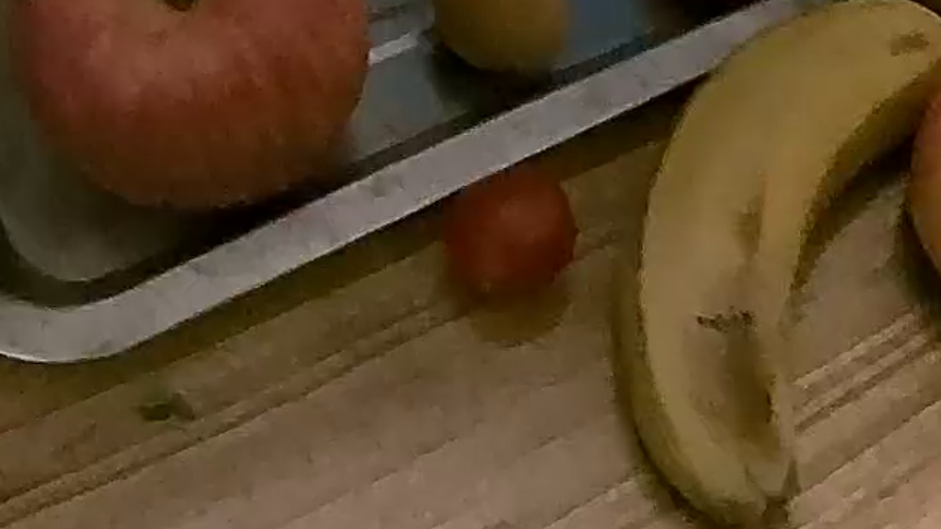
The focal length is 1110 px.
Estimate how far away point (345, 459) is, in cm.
19.8
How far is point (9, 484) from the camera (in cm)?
19.7
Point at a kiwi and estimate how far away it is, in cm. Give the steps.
Location: (504, 12)
Edges: (433, 1), (570, 26)
Apparent span = sqrt((570 - 433)^2 + (26 - 1)^2) = 139 px
Real span ≈ 2.9 cm
Distance from the camera = focal length * real span / apparent span = 1110 * 2.9 / 139 = 23.2 cm
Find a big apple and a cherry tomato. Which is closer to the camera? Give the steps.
Big apple: pixel (189, 41), depth ≈ 17.8 cm
Cherry tomato: pixel (508, 230), depth ≈ 20.0 cm
Depths: 17.8 < 20.0
Closer to the camera: big apple
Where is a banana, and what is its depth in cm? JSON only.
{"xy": [748, 248], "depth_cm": 18.5}
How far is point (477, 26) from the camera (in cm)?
22.4
